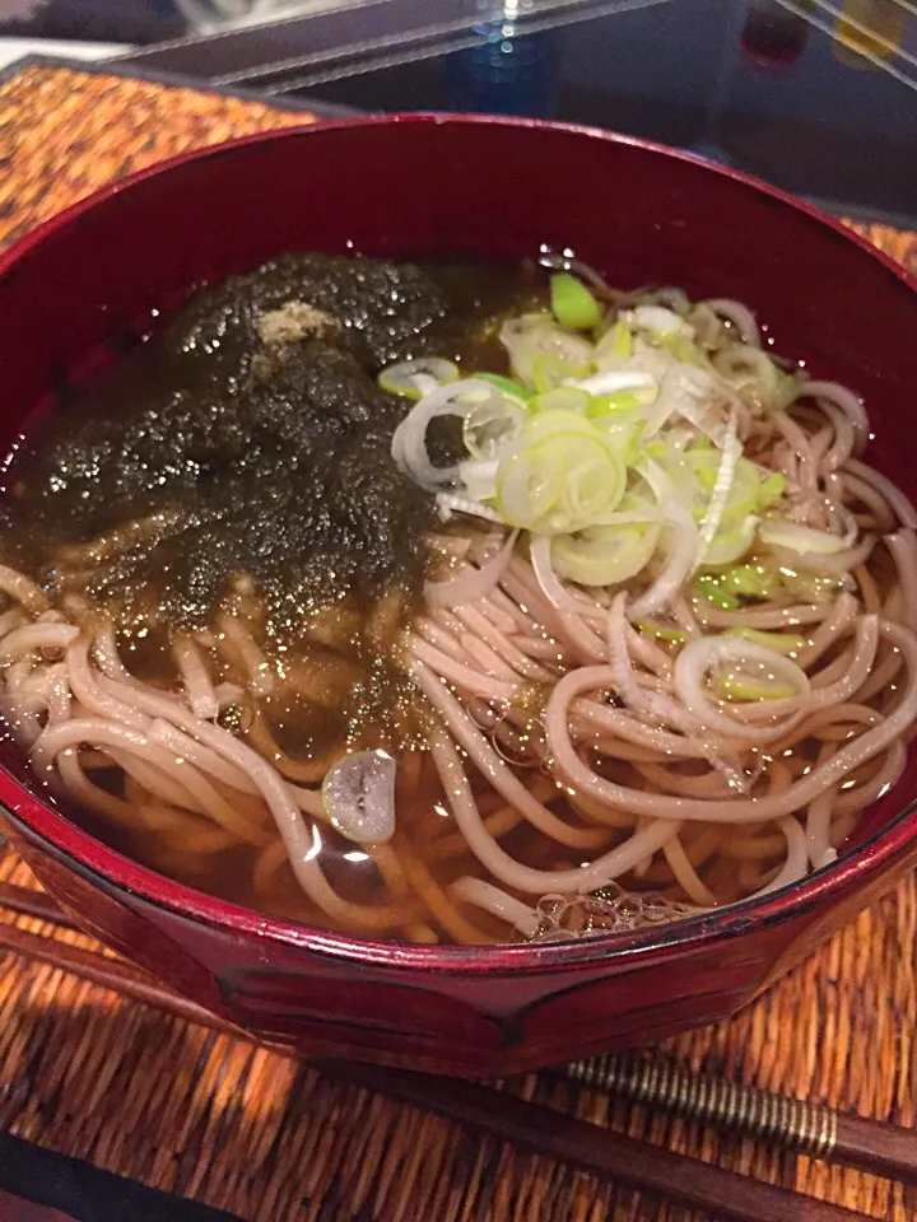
the sliced green onion @ 559,476 rearward offset from the metal spring @ 712,1101:
1.3 in.
camera depth of pixel 713,544:
10.4 in.
range to pixel 282,896:
9.3 in.
depth to pixel 522,885:
9.3 in.
pixel 302,643 depth estimate:
10.0 in.
